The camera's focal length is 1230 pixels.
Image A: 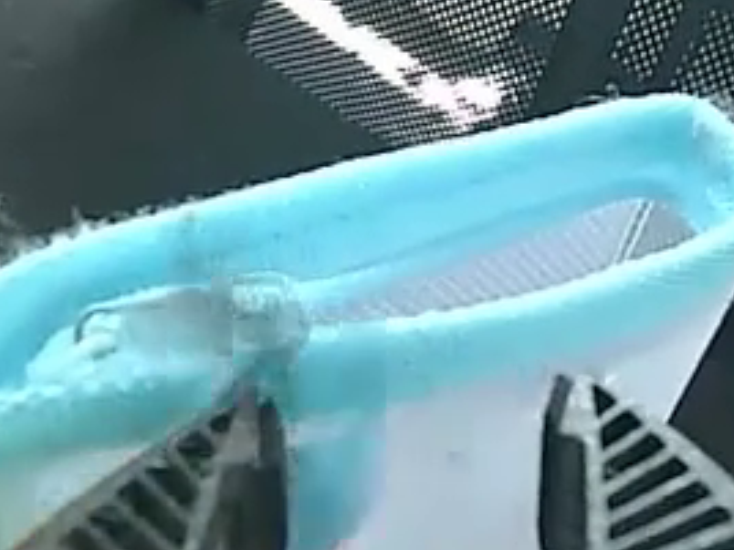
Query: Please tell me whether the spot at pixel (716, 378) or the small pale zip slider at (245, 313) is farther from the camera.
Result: the spot at pixel (716, 378)
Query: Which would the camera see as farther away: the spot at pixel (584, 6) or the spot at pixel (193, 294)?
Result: the spot at pixel (584, 6)
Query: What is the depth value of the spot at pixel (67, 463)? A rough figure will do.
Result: 14 cm
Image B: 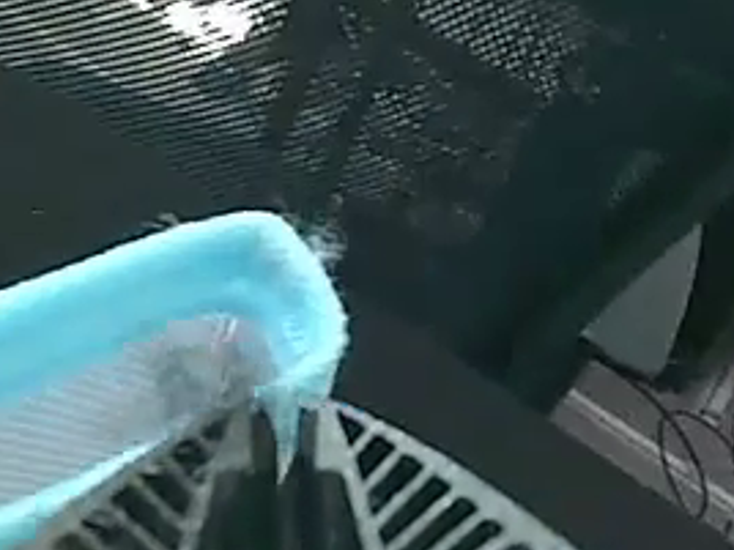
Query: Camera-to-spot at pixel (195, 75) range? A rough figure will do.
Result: 54 cm
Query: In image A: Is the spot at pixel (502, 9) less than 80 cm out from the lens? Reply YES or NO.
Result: YES
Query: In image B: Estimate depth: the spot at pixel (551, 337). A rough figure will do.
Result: 56 cm
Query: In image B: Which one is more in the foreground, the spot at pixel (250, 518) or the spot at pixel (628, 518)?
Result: the spot at pixel (250, 518)
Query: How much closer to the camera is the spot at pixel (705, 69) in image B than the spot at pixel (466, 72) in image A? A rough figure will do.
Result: 12 cm
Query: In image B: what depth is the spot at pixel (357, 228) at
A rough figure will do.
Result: 56 cm
